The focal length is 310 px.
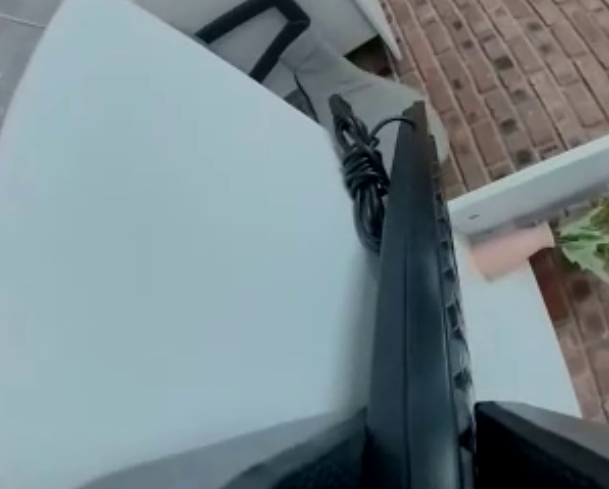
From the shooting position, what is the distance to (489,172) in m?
0.565

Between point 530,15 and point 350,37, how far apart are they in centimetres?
46.5

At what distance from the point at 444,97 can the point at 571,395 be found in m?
0.717

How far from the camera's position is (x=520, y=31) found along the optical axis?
54.7cm

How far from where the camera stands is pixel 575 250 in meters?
0.322

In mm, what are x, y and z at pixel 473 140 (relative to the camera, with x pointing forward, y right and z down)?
(600, 360, -244)

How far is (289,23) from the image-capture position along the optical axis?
610mm

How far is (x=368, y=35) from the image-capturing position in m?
0.680

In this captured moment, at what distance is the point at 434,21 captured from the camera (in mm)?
716

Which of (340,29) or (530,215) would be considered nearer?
(530,215)

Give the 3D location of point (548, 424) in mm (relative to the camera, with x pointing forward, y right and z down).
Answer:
(55, 59, 49)

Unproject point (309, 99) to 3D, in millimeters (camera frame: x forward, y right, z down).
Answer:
(711, -3, -337)

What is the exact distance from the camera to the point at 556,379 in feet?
1.202

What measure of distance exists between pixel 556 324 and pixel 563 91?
51.7 centimetres

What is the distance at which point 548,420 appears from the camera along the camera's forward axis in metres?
0.057

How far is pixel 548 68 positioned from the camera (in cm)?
49.3

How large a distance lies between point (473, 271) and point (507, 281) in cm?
12.5

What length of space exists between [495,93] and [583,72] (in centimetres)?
21.2

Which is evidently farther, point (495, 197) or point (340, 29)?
point (340, 29)

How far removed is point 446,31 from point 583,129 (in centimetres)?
47.1
